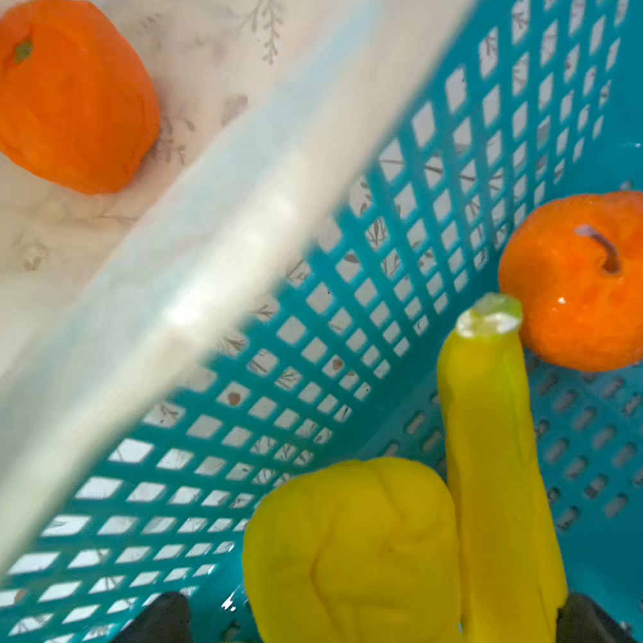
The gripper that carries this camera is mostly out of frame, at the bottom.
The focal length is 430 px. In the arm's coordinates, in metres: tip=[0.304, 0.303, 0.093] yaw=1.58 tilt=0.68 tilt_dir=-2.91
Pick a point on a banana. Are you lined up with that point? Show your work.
Banana: at (493, 478)
Where the gripper would land, going straight down: (379, 598)
Error right in the picture ≈ 0.031 m
Error up in the picture ≈ 0.027 m
Picture right, in the arm's axes = (cos(yaw), sin(yaw)) = (cos(1.58), sin(1.58)) = (-0.009, 1.000)
Picture up, in the arm's axes = (-sin(yaw), cos(yaw)) = (-1.000, -0.009)
Move = error right × picture right + error up × picture up = 0.031 × (-0.009, 1.000) + 0.027 × (-1.000, -0.009) = (-0.027, 0.031) m
Target = tip + move = (0.304, 0.303) + (-0.027, 0.031) = (0.277, 0.334) m
Distance to move = √((-0.027)² + 0.031²) = 0.041 m
Lined up (within 0.02 m)? 0.041 ≥ 0.02, so no
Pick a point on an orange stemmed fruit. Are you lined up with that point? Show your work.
Orange stemmed fruit: at (595, 279)
Where the gripper would land, going straight down: (379, 598)
Error right in the picture ≈ 0.064 m
Error up in the picture ≈ 0.080 m
Picture right, in the arm's axes = (cos(yaw), sin(yaw)) = (cos(1.58), sin(1.58)) = (-0.009, 1.000)
Picture up, in the arm's axes = (-sin(yaw), cos(yaw)) = (-1.000, -0.009)
Move = error right × picture right + error up × picture up = 0.064 × (-0.009, 1.000) + 0.080 × (-1.000, -0.009) = (-0.081, 0.063) m
Target = tip + move = (0.304, 0.303) + (-0.081, 0.063) = (0.223, 0.366) m
Distance to move = √((-0.081)² + 0.063²) = 0.103 m
Lined up (within 0.02 m)? 0.103 ≥ 0.02, so no
